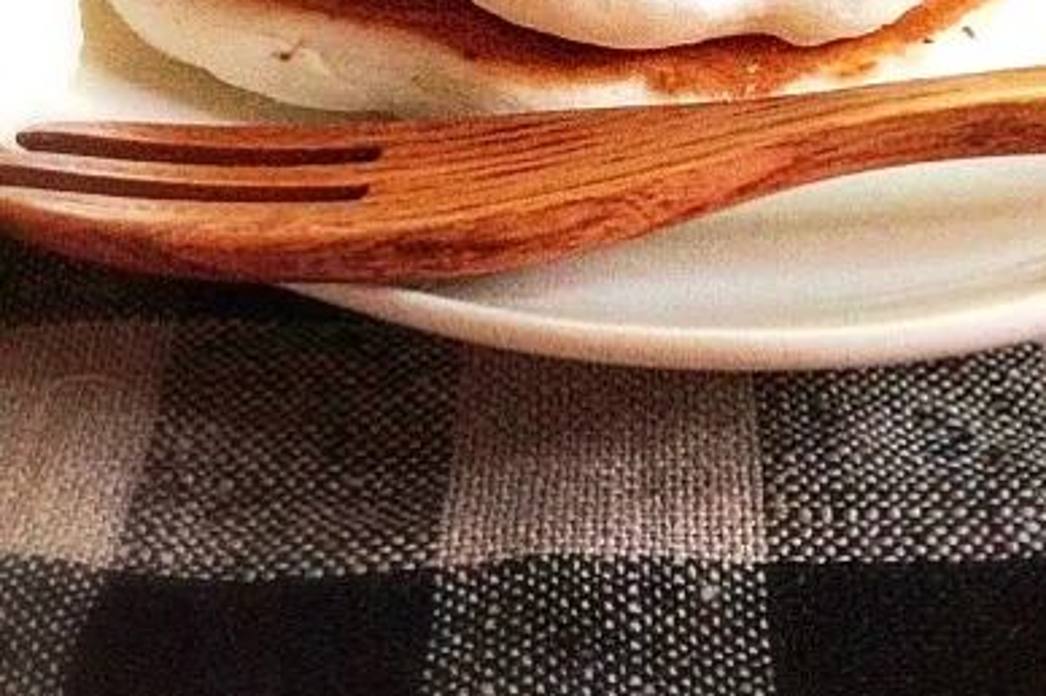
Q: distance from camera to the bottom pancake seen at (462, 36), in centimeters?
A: 30.2 centimeters
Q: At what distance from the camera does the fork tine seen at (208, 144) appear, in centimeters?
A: 28.3 centimeters
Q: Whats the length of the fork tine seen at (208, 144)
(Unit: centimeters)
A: 3.6 centimeters
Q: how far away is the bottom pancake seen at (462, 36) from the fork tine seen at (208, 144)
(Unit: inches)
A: 1.3 inches
